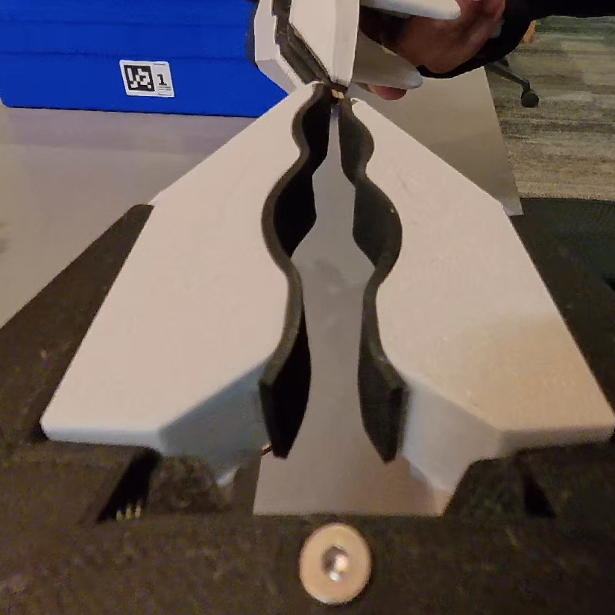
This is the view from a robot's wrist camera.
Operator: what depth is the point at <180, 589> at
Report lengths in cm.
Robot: Approximately 5.7 cm.
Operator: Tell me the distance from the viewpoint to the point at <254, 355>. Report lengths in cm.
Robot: Approximately 7.6 cm.
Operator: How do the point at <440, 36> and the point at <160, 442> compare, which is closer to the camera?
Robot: The point at <160, 442>.
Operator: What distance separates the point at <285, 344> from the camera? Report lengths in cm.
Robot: Approximately 7.8 cm.
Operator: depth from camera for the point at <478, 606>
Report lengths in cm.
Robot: Approximately 5.5 cm.
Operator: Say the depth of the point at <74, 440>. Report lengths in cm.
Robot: Approximately 7.1 cm.
